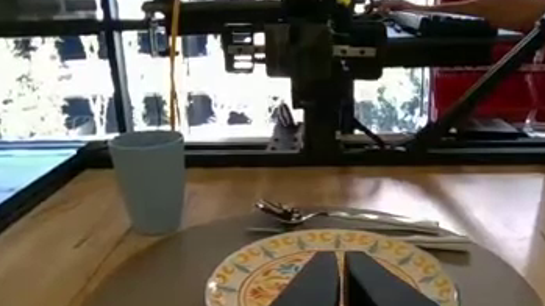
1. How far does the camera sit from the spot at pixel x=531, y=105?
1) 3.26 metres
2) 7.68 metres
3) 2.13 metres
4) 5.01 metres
1)
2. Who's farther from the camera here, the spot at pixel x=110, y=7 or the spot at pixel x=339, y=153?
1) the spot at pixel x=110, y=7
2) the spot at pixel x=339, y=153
1)
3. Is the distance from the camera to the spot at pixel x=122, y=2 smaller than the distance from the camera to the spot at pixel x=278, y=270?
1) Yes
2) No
2)
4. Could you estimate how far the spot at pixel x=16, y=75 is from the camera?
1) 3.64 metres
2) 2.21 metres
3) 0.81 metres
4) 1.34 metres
1)
